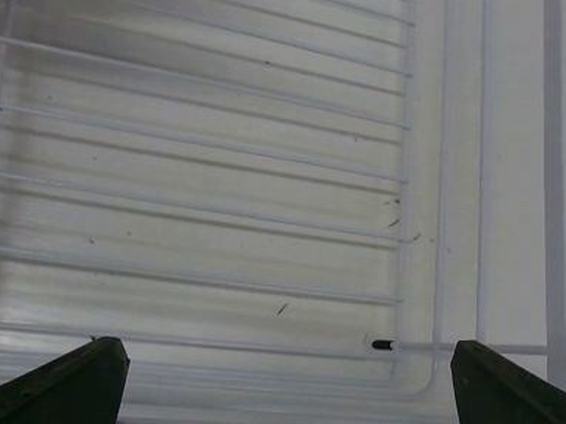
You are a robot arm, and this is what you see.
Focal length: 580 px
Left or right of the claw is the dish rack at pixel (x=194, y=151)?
It's left for the dish rack at pixel (x=194, y=151).
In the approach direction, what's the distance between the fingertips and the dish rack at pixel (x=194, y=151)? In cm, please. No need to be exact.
About 15 cm, forward only.
